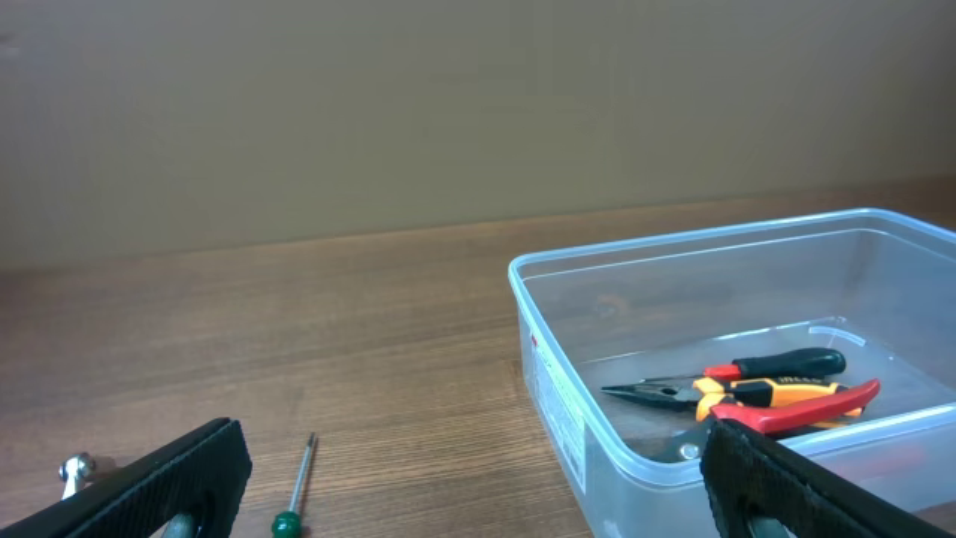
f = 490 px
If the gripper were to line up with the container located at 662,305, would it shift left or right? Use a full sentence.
Relative to the gripper, the container located at 662,305 is on the right.

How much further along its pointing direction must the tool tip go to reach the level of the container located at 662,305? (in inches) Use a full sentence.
The fingertips would come level with the container located at 662,305 after a forward move of 9.9 inches.

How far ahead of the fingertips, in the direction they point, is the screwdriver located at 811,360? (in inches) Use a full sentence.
In the pointing direction, the distance still to close between the jaws and the screwdriver located at 811,360 is 8.1 inches.

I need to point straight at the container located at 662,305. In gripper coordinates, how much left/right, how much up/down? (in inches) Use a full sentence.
It's 5.5 inches right and 4.6 inches down in the gripper's frame.

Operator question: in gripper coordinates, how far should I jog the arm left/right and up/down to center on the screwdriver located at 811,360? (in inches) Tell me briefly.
It's 9.3 inches right and 5.3 inches down.

